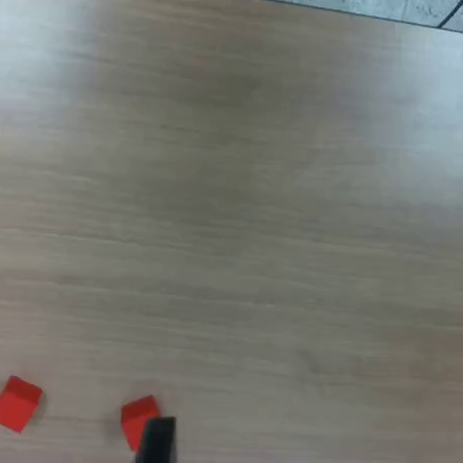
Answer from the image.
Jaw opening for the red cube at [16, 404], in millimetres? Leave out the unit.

25

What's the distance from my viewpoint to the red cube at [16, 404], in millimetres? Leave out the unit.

447

